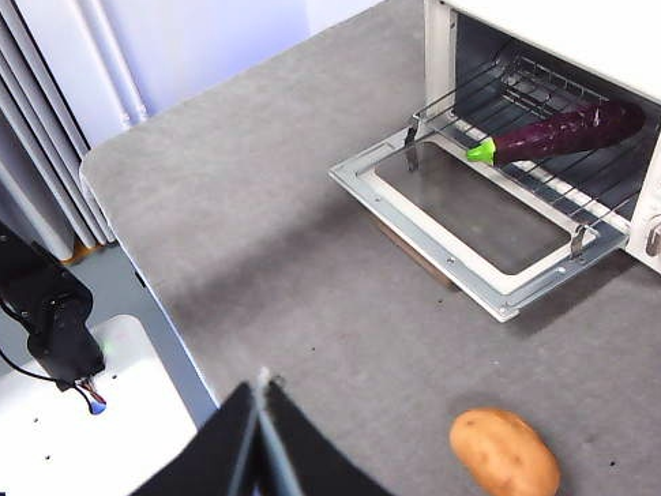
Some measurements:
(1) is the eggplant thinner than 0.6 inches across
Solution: no
